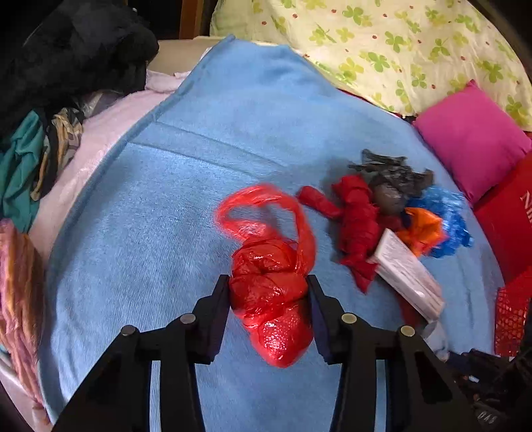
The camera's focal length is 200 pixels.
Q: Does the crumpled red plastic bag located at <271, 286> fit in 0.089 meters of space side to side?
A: Yes
